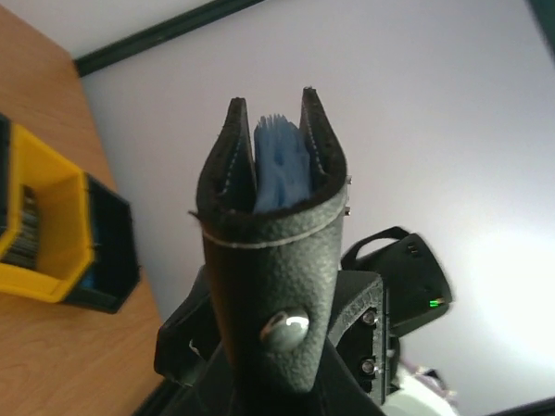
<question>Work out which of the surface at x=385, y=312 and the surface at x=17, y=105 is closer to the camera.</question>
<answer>surface at x=385, y=312</answer>
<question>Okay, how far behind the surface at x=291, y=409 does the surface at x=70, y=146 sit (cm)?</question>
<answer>58.2</answer>
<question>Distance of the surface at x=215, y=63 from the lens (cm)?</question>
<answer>80.2</answer>
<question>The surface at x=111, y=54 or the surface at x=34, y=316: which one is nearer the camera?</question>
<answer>surface at x=34, y=316</answer>
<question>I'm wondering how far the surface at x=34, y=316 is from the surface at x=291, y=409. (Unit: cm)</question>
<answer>48.8</answer>
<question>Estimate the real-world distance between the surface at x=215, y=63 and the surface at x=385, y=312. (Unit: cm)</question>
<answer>74.7</answer>
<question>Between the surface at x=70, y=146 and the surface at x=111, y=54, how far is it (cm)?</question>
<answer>27.8</answer>
